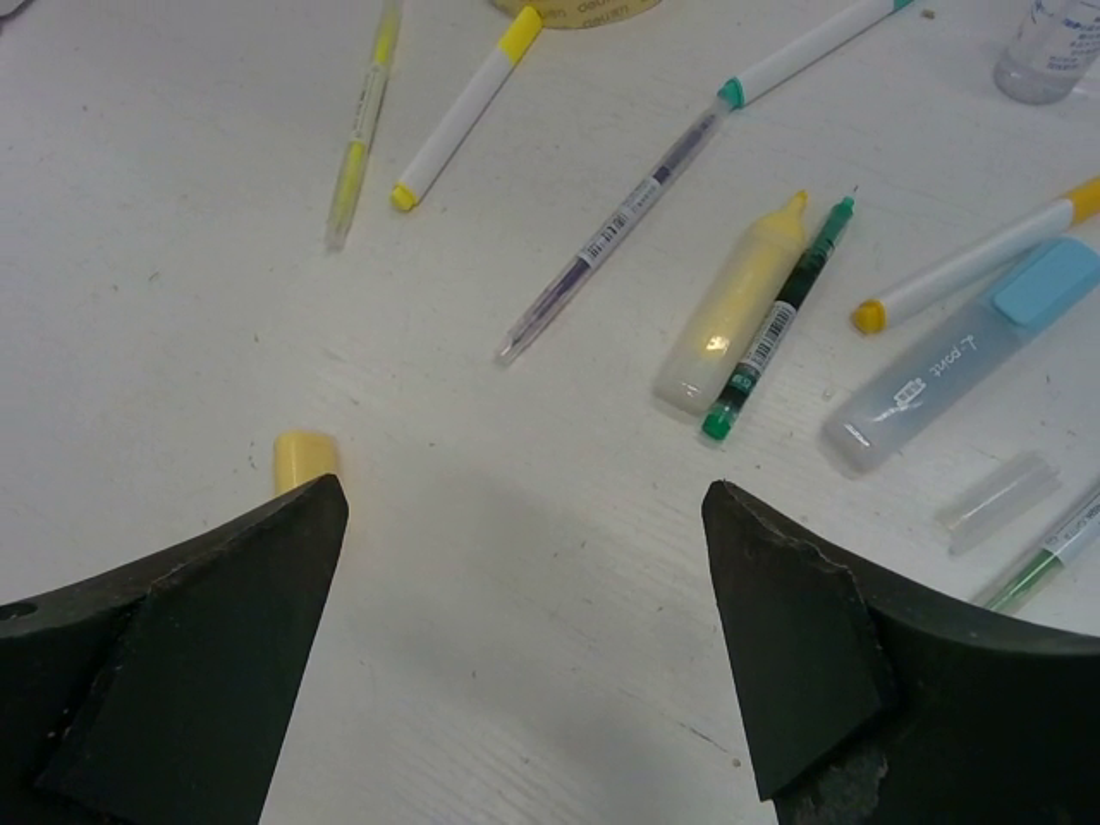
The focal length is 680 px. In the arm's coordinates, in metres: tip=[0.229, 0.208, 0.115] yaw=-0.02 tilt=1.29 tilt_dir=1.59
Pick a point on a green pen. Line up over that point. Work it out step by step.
Green pen: pixel (719, 420)
Spot straight below the gripper: (571, 575)
Offset right in the picture ≈ 0.056 m
Offset up in the picture ≈ 0.053 m
Picture right, in the arm's axes = (cos(yaw), sin(yaw)) = (cos(-0.02), sin(-0.02)) = (1.000, -0.020)
Picture up, in the arm's axes = (-sin(yaw), cos(yaw)) = (0.020, 1.000)
Move = offset right × picture right + offset up × picture up = 0.056 × (1.000, -0.020) + 0.053 × (0.020, 1.000) = (0.057, 0.052) m
Goal = tip + move = (0.229, 0.208) + (0.057, 0.052) = (0.286, 0.260) m
Length of the move = √(0.057² + 0.052²) = 0.077 m
Lined up already (within 0.02 m)? 0.077 ≥ 0.02, so no
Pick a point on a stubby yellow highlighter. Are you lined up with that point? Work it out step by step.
Stubby yellow highlighter: pixel (724, 325)
Spot straight below the gripper: (571, 575)
Offset right in the picture ≈ 0.060 m
Offset up in the picture ≈ 0.088 m
Picture right, in the arm's axes = (cos(yaw), sin(yaw)) = (cos(-0.02), sin(-0.02)) = (1.000, -0.020)
Picture up, in the arm's axes = (-sin(yaw), cos(yaw)) = (0.020, 1.000)
Move = offset right × picture right + offset up × picture up = 0.060 × (1.000, -0.020) + 0.088 × (0.020, 1.000) = (0.062, 0.087) m
Goal = tip + move = (0.229, 0.208) + (0.062, 0.087) = (0.291, 0.295) m
Length of the move = √(0.062² + 0.087²) = 0.107 m
Lined up (within 0.02 m)? 0.107 ≥ 0.02, so no
